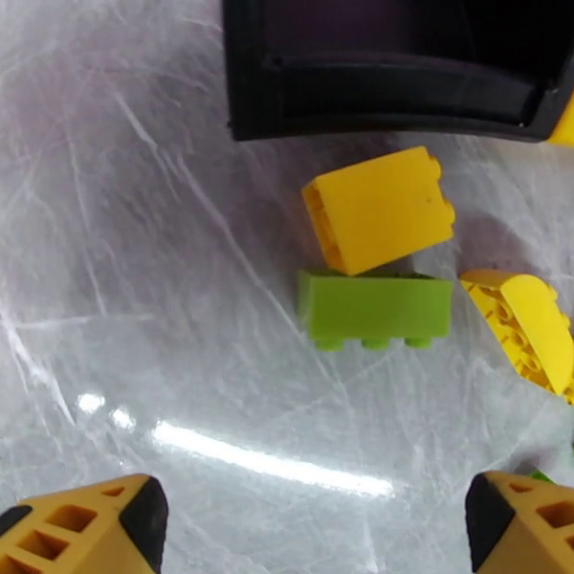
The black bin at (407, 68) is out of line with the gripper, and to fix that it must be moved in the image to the left.
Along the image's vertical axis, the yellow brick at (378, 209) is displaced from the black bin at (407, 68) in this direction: down.
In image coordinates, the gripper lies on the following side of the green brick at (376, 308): left.
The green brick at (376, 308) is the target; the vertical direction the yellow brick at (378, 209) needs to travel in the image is down.
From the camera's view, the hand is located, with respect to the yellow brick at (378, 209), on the left.
